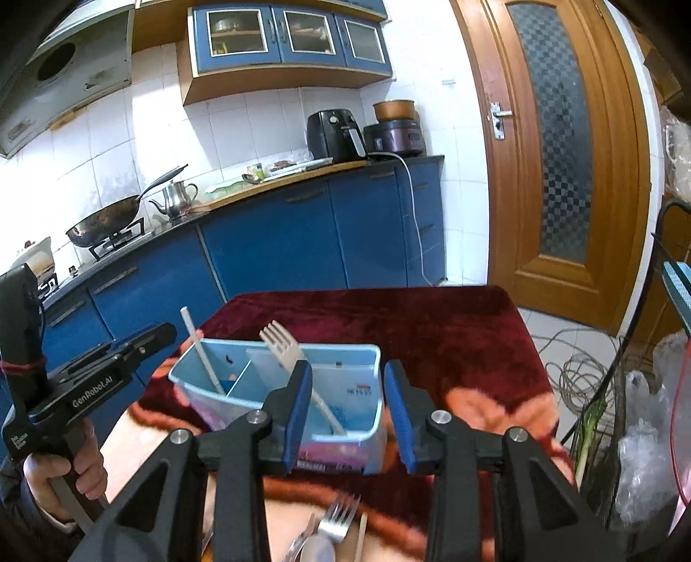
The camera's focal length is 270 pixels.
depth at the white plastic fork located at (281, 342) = 20.0 cm
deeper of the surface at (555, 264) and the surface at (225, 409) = the surface at (555, 264)
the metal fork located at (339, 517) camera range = 16.4 cm
